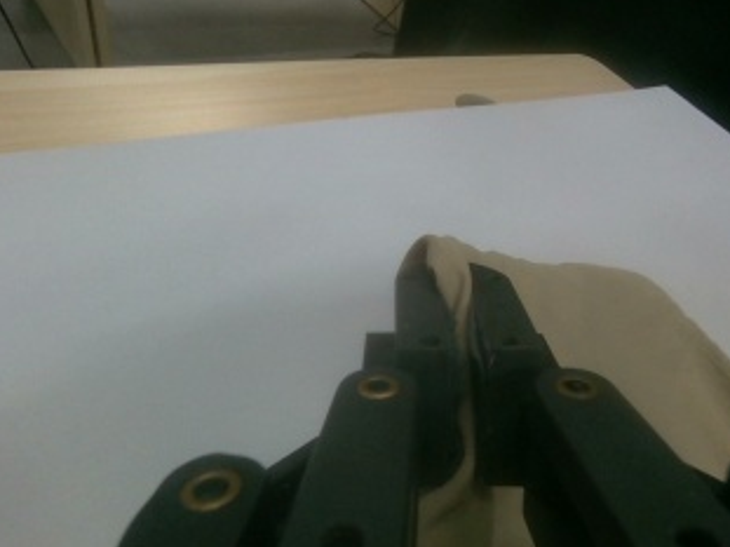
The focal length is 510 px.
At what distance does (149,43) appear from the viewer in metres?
1.523

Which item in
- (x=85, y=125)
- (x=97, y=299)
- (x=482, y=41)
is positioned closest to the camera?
(x=97, y=299)

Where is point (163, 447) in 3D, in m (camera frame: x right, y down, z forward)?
(-0.067, 0.058, 0.173)

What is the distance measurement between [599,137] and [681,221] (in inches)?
3.87

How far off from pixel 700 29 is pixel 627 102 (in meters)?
0.724

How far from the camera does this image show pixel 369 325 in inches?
8.87

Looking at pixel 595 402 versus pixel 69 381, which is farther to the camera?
pixel 69 381

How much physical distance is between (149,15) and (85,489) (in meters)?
1.792

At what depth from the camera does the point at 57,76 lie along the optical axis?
316mm

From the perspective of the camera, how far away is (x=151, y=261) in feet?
0.722

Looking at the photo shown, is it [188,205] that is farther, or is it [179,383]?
[188,205]

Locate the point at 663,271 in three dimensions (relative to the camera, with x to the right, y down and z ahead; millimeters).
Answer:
(186, -2, 305)

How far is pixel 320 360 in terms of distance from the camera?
208 mm

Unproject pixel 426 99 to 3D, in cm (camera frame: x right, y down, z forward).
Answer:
(5.0, -14.1, 41.2)

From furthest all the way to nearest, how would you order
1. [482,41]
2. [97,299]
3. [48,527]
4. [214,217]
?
[482,41] > [214,217] > [97,299] > [48,527]

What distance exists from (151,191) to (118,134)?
0.074 meters

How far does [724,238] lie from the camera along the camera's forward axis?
1.142 feet

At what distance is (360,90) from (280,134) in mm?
123

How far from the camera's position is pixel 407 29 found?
1427mm

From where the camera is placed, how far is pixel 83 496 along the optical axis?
159 millimetres

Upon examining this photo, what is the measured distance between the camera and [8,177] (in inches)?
9.09

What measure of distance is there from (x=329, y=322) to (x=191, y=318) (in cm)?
5.6

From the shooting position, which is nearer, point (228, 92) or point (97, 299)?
point (97, 299)
